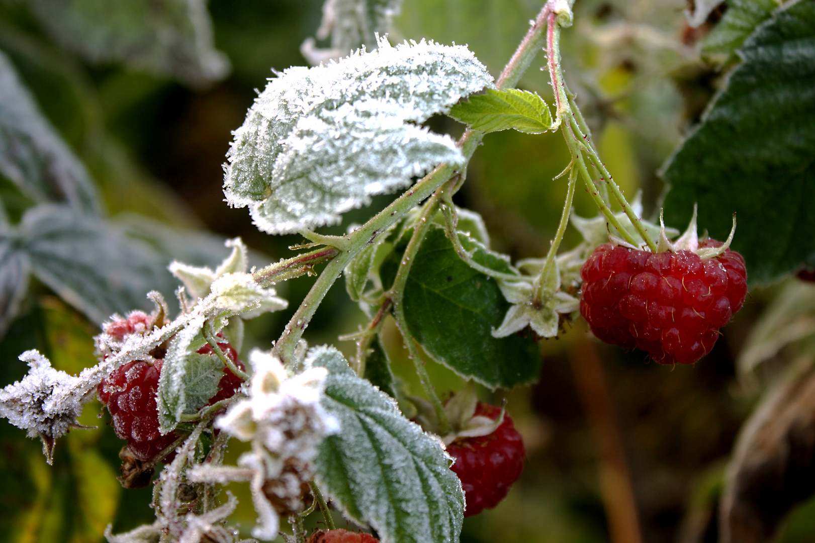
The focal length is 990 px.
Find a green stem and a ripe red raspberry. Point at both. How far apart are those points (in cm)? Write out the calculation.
Green stem: at (399, 309), depth: about 12.9 cm
Ripe red raspberry: at (662, 298), depth: about 11.8 cm
Offset in the image plane: about 3.1 cm
Depth offset = 12.9 - 11.8 = 1.1 cm
Distance = sqrt(offset in the image plane^2 + depth offset^2) = sqrt(3.1^2 + 1.1^2) = 3.3 cm
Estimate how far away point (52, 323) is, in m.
0.174
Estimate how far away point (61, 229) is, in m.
0.181
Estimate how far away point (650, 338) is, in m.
0.119
